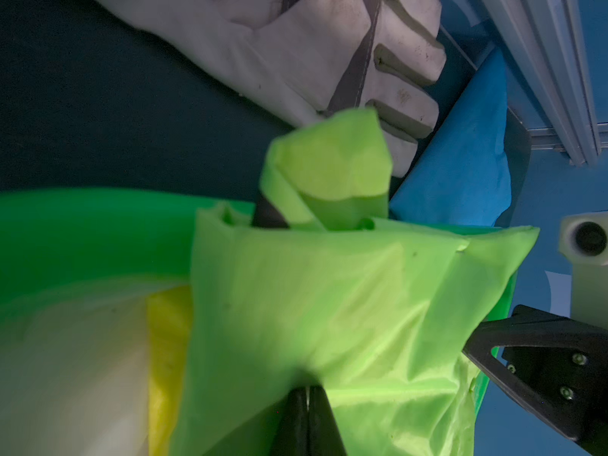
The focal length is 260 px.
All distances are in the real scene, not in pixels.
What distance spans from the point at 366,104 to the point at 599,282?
18.3cm

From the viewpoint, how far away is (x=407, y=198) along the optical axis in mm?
239

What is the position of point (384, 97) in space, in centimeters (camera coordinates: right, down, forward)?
(6.0, -9.0, 18.7)

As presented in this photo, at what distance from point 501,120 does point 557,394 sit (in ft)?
0.921

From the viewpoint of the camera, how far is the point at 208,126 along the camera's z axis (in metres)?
0.132

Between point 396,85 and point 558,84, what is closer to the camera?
point 396,85

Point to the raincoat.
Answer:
[325,308]

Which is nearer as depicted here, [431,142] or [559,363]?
[559,363]

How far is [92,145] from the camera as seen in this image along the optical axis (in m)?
0.108

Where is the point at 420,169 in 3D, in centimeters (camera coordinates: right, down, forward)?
(11.5, -5.4, 24.7)

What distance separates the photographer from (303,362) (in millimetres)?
84

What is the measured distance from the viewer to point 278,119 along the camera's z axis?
5.98 inches

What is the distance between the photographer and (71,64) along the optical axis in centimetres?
10.0

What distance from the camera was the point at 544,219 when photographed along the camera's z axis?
527mm

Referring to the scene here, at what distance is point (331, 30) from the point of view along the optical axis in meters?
0.150

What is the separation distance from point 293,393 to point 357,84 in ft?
0.558

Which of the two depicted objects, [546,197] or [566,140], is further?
[546,197]

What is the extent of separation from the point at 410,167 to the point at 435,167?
0.099ft
